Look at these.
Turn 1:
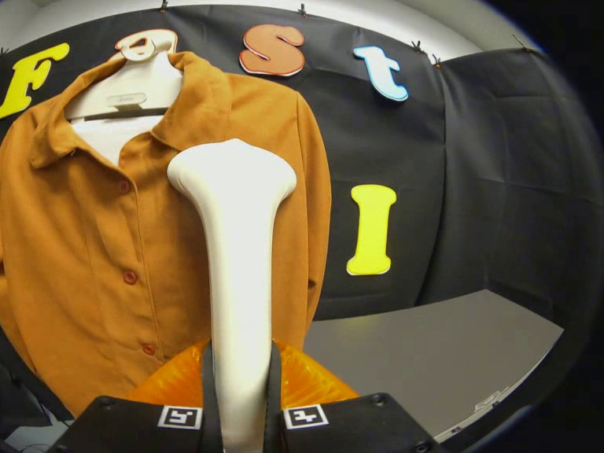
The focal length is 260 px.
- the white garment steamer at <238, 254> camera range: 0.121 meters
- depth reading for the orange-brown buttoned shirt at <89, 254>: 0.183 meters
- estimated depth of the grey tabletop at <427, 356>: 0.286 meters
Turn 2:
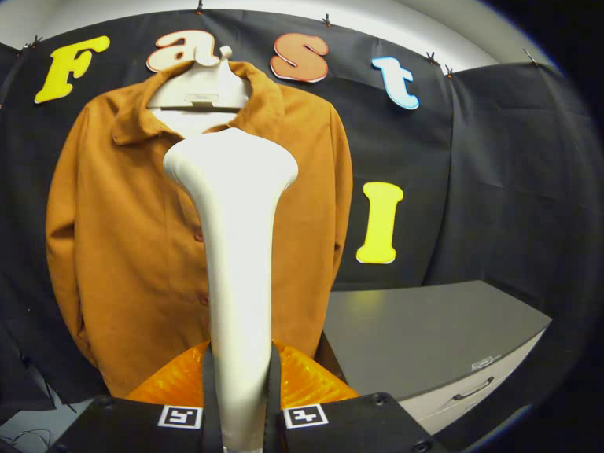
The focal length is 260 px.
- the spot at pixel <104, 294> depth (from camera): 0.251 meters
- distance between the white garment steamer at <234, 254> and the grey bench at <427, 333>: 0.360 meters
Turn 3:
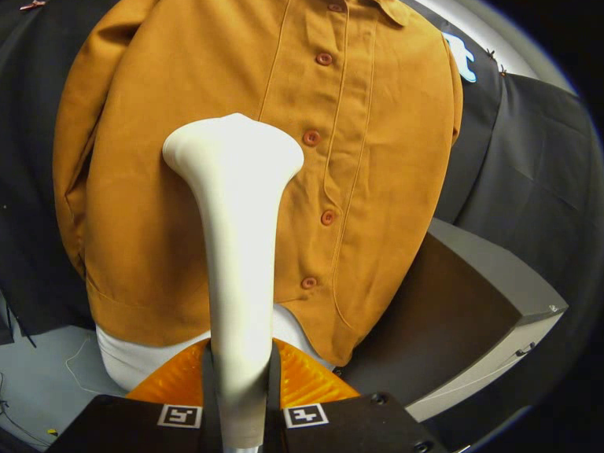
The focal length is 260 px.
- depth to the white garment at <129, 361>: 0.211 meters
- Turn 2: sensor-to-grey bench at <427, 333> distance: 0.333 meters
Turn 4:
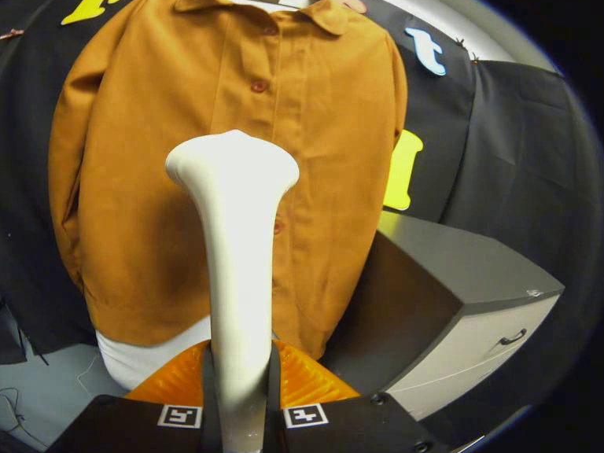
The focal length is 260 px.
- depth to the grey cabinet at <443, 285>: 0.186 meters
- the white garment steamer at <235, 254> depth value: 0.118 meters
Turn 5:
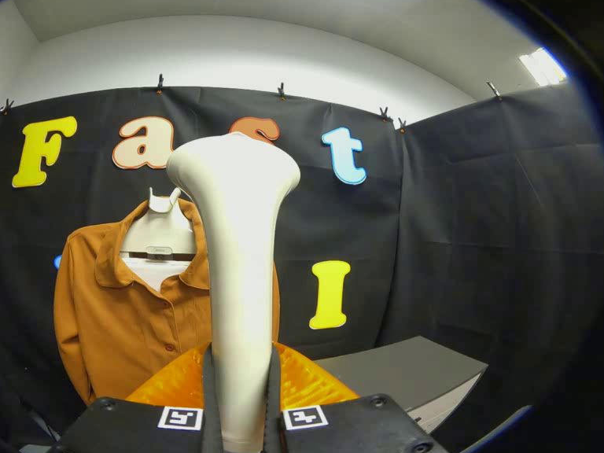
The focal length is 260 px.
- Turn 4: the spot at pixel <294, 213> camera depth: 0.284 meters
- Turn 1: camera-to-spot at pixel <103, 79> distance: 0.188 meters
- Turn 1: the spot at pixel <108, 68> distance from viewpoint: 0.183 meters
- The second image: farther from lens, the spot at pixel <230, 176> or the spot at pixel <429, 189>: The spot at pixel <429, 189>
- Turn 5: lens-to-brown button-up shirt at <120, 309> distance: 0.336 meters
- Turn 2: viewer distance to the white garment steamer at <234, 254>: 0.116 meters
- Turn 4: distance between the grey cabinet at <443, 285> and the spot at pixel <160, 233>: 0.271 meters
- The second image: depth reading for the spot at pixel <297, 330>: 0.331 meters
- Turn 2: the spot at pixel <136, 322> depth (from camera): 0.268 meters
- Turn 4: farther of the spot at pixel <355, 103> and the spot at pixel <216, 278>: The spot at pixel <355, 103>
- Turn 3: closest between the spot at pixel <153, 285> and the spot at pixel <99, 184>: The spot at pixel <99, 184>
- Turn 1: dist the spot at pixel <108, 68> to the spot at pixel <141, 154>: 0.164 meters
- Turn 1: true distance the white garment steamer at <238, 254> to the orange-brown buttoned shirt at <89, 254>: 0.182 meters
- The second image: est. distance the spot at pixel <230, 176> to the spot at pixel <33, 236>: 0.839 meters
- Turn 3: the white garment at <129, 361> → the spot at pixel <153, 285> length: 0.139 meters
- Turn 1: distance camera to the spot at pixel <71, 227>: 0.175 meters
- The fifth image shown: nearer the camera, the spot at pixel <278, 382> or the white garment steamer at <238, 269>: The spot at pixel <278, 382>
